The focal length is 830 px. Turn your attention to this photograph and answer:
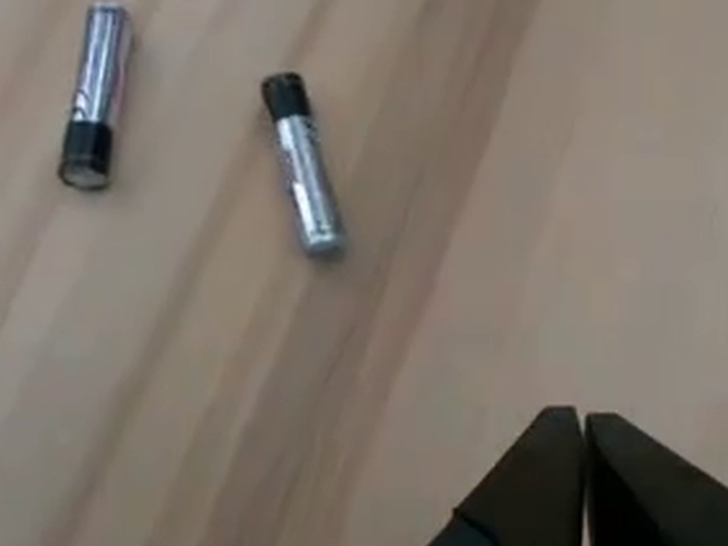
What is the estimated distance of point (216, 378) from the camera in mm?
183

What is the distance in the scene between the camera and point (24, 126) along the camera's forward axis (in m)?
0.202

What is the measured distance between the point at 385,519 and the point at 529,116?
0.101 m

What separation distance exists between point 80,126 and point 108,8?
0.032 m

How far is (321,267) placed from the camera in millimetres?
190

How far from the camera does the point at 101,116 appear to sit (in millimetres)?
195

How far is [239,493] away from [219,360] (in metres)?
0.029

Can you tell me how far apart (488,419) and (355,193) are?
0.198 feet

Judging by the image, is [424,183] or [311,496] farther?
[424,183]

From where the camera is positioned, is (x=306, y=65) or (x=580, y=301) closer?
(x=580, y=301)

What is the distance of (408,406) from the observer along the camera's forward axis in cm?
18.0

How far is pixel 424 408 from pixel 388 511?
2.3 centimetres

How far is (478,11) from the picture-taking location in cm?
21.2

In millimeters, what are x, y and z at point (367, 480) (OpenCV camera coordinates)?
(1, 44, 175)

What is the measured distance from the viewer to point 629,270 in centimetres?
18.9

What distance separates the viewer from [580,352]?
0.598ft

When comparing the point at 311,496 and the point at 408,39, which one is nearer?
the point at 311,496

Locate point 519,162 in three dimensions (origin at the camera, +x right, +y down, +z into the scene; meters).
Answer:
(0.038, -0.027, 0.198)

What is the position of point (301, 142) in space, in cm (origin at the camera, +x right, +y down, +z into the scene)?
(-1.3, -2.9, 19.2)

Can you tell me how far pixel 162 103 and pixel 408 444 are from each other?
3.85 inches

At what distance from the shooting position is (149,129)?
20.2cm
